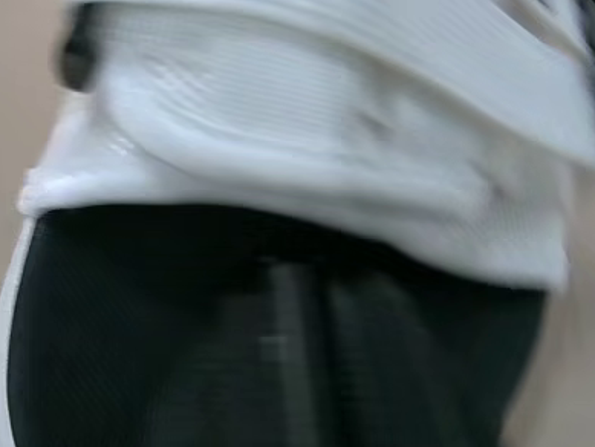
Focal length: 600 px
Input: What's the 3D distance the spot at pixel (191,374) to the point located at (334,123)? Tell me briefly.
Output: Somewhere around 40 mm.
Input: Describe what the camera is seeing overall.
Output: A blurry close-up shows white, textured, fabric-like material folded over the top of a dark opening or panel. The dark area has faint grey upright streaks in it. A plain beige surface shows at the sides.
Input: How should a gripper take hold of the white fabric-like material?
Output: Pinch a fold gently.
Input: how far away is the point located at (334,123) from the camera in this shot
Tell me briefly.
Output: Depth: 86 mm.
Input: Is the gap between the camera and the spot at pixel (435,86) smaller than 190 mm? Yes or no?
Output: yes
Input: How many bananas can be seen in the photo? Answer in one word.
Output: Zero
